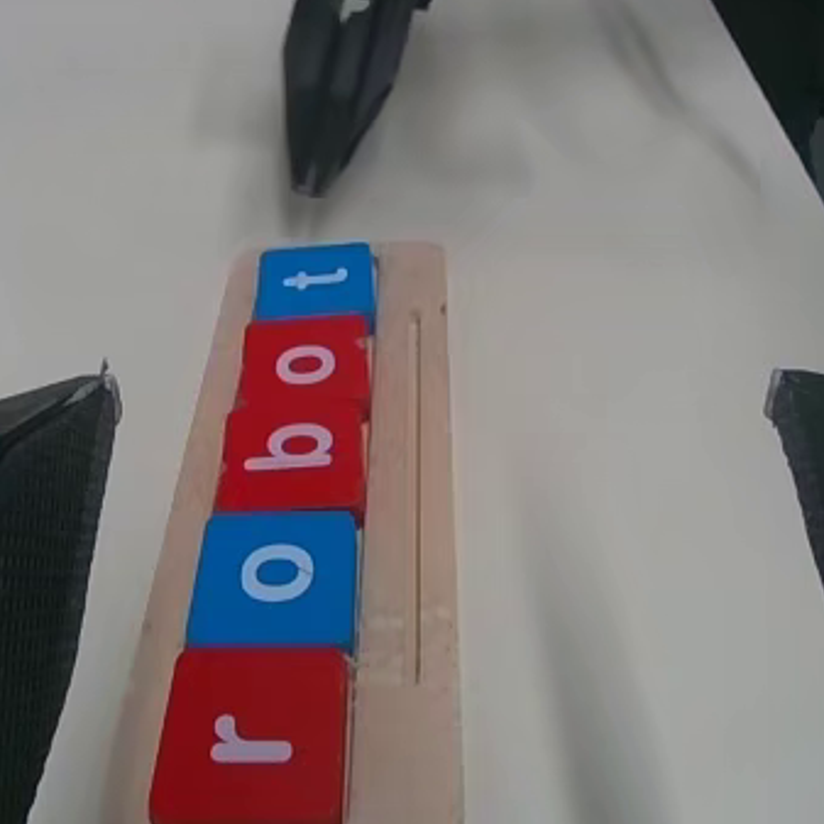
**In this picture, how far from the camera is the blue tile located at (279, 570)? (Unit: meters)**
0.187

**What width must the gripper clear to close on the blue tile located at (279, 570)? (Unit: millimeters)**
31

